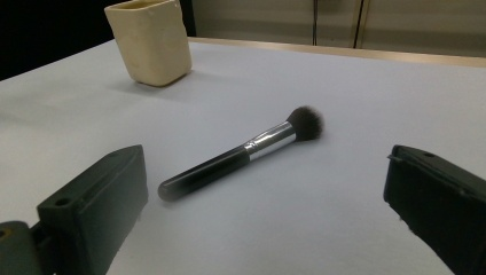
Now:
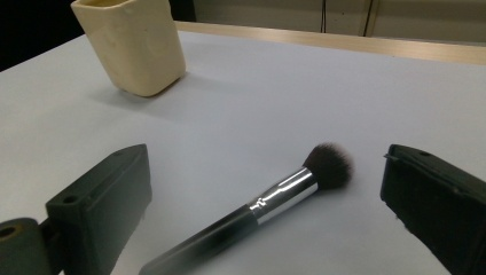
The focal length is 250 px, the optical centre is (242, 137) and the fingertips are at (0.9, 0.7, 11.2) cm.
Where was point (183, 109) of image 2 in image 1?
[190, 94]
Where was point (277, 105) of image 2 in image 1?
[269, 90]
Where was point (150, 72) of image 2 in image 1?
[164, 64]
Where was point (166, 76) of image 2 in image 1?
[176, 69]
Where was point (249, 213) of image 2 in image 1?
[244, 151]
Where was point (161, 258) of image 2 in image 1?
[174, 178]
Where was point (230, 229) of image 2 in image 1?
[229, 161]
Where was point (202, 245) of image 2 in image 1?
[206, 171]
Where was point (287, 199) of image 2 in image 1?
[272, 143]
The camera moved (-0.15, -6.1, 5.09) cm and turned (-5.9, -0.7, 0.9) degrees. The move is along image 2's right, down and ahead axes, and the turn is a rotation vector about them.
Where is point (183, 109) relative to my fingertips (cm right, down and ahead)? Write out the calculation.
In image 1: (190, 94)
Lens distortion: small
Corrected for the turn = (190, 94) rotated by (5.9, 0.7, -0.9) degrees = (191, 68)
Parallax in y = 68 − 109 = -41 px
Pixels from centre = 68 − 137 = -69 px
Depth = (focal length × move down − pixels from centre × move ahead) / parallax = (250 × (-6.1) − (-69) × 5.09) / (-41) = (-1525 − (-351.21)) / (-41) = -1173.79 / (-41) = 28.6 cm
Right of the camera = (x − centre x) × depth / focal length = (183 − 242) × 28.6 / 250 = -6.7 cm
Down from the camera = (y − centre y) × depth / focal length = (109 − 137) × 28.6 / 250 = -3.2 cm
Offset = (right, down, depth) − fingertips = (-6.7, -3.2, 28.6) − (0.9, 0.7, 11.2) = (-7.6, -3.9, 17.4) cm
Between the fingers? no
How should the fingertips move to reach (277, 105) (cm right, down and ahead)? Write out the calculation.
In image 1: (269, 90)
Lens distortion: small
Corrected for the turn = (269, 90) rotated by (5.9, 0.7, -0.9) degrees = (272, 62)
Parallax in y = 62 − 105 = -43 px
Pixels from centre = 62 − 137 = -75 px
Depth = (focal length × move down − pixels from centre × move ahead) / parallax = (250 × (-6.1) − (-75) × 5.09) / (-43) = (-1525 − (-381.75)) / (-43) = -1143.25 / (-43) = 26.6 cm
Right of the camera = (x − centre x) × depth / focal length = (277 − 242) × 26.6 / 250 = 3.7 cm
Down from the camera = (y − centre y) × depth / focal length = (105 − 137) × 26.6 / 250 = -3.4 cm
Offset = (right, down, depth) − fingertips = (3.7, -3.4, 26.6) − (0.9, 0.7, 11.2) = (2.8, -4.1, 15.4) cm
Between the fingers? no
